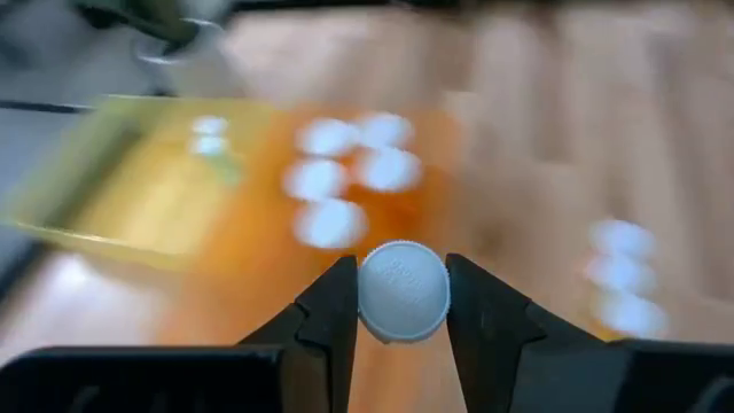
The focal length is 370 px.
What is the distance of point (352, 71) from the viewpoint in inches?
19.98

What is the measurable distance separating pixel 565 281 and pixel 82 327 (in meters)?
0.444

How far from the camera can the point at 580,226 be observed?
0.323 metres

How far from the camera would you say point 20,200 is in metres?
0.394

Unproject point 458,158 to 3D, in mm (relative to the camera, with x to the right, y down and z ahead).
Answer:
(93, -53, 390)

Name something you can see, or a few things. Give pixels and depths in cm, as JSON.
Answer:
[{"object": "bottle", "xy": [403, 291], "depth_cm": 10.0}]

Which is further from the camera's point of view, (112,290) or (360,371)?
(112,290)

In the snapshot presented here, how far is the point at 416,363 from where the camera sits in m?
0.285

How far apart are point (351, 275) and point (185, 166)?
43.5cm

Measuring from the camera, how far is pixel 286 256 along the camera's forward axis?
14.17 inches

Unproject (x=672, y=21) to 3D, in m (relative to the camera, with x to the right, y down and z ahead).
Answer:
(0.370, -0.230, 0.449)

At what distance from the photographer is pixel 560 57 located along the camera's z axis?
1.472ft

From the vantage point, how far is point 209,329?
330 millimetres

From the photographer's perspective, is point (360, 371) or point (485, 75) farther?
point (485, 75)

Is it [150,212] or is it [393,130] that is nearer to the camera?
[393,130]

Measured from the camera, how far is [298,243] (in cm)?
36.5

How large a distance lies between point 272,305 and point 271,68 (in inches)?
14.55

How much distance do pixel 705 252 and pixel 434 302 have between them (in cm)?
31.5
